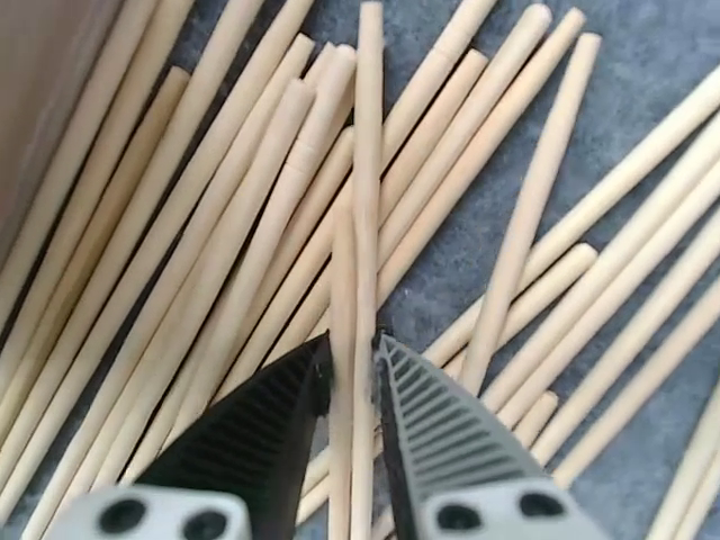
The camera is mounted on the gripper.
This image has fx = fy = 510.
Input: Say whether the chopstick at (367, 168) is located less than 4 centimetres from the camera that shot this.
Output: No.
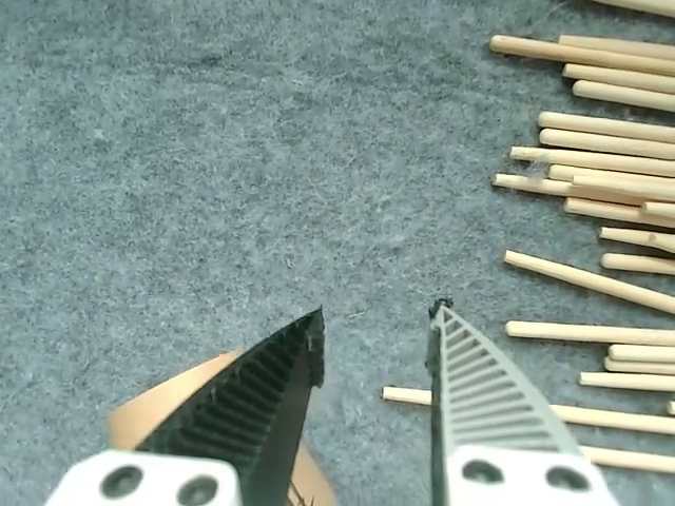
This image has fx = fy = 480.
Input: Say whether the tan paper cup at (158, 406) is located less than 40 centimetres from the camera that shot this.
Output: Yes.
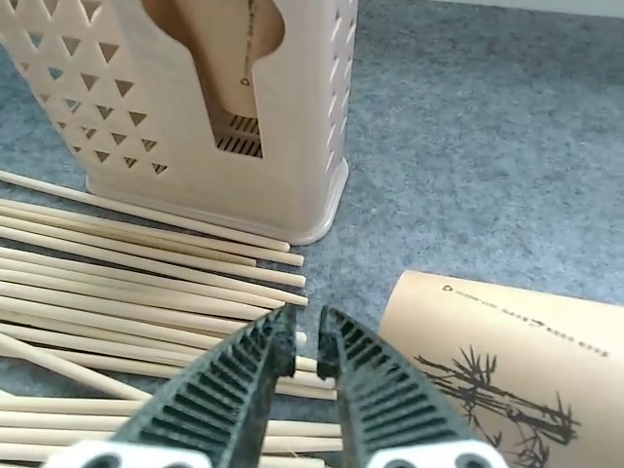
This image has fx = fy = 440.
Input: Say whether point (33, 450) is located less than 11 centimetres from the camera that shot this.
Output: No.
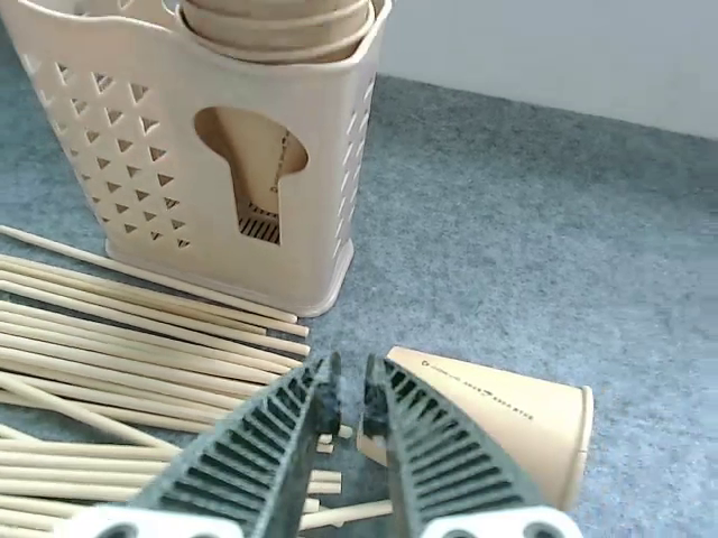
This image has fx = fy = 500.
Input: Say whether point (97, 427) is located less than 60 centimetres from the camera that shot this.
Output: Yes.
